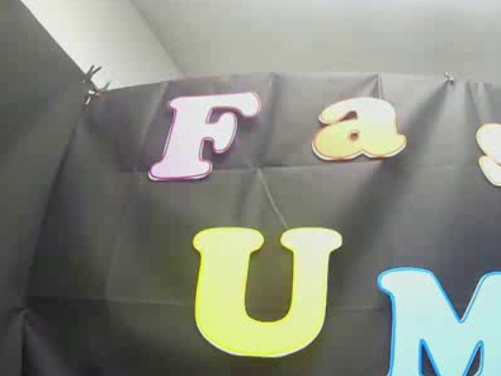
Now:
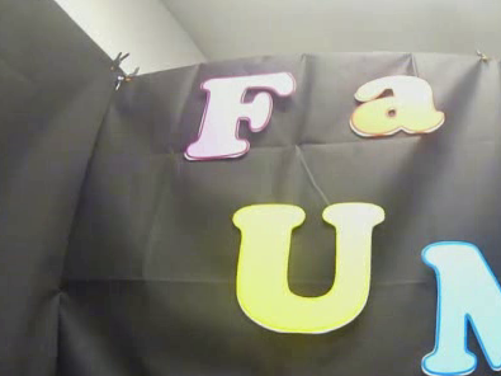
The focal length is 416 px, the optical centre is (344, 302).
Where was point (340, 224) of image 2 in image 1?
[298, 248]
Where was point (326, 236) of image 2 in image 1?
[284, 261]
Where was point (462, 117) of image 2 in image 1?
[424, 140]
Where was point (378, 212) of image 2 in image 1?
[336, 237]
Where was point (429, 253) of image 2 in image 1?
[385, 279]
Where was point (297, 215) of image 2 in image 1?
[256, 239]
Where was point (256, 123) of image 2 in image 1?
[220, 144]
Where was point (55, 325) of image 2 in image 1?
[19, 342]
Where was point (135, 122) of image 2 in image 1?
[102, 139]
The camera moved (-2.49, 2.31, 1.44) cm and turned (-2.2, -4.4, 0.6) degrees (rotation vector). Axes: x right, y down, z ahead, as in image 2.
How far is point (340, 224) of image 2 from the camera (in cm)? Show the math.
Same point in image 1: (298, 248)
Lens distortion: too large to triangulate
Depth by eye ≈ 85.8 cm
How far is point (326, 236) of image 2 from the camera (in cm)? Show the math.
Same point in image 1: (284, 261)
Lens distortion: too large to triangulate
Depth by eye ≈ 85.9 cm
